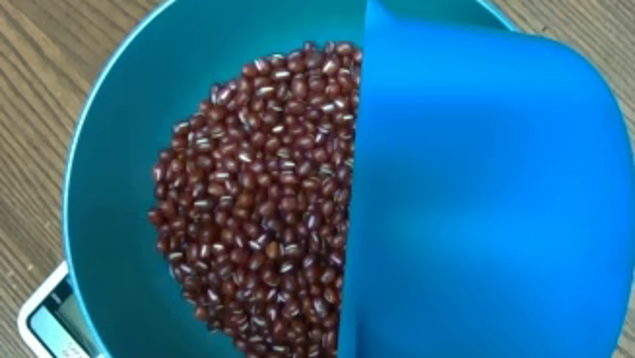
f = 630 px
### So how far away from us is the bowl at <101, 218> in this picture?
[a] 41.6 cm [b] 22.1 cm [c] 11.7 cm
b

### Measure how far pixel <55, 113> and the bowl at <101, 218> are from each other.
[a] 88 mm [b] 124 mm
b

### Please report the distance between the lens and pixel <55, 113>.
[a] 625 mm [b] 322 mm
b

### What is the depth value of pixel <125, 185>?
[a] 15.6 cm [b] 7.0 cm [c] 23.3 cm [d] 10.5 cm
c

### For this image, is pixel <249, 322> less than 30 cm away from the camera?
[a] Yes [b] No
a

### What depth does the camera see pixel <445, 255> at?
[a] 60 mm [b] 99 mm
b

